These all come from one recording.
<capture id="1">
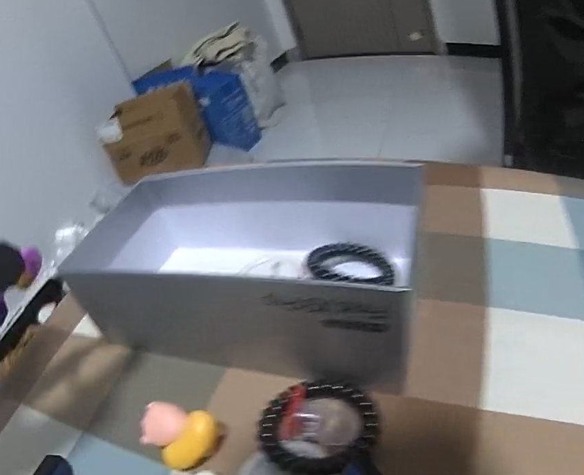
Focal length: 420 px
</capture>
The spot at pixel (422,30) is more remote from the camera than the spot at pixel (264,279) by 197.0 cm.
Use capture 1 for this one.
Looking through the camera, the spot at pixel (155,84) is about 128.8 cm away.
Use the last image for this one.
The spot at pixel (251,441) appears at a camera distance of 16.7 cm.
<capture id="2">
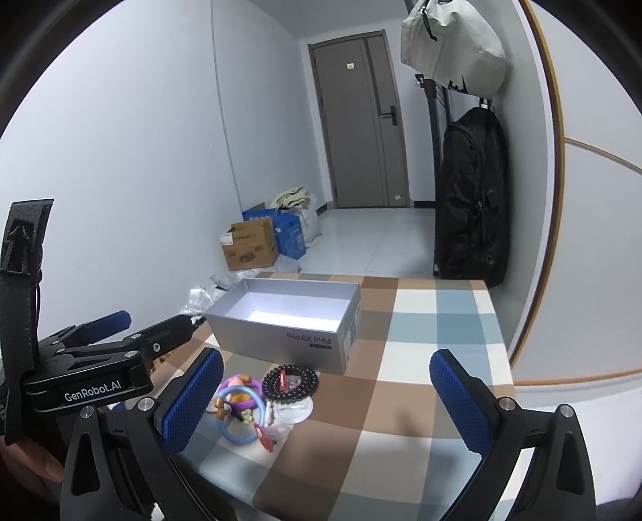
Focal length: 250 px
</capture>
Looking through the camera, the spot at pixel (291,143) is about 190.8 cm away.
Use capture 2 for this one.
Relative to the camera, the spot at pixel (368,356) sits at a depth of 27.4 cm.
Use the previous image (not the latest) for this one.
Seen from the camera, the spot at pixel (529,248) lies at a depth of 23.5 cm.
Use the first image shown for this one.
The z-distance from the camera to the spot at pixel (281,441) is 15.7 cm.
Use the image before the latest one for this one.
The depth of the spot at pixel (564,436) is 13.8 cm.
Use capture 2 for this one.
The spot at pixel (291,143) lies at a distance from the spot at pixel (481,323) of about 210.8 cm.
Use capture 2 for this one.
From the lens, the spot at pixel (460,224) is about 47.1 cm away.
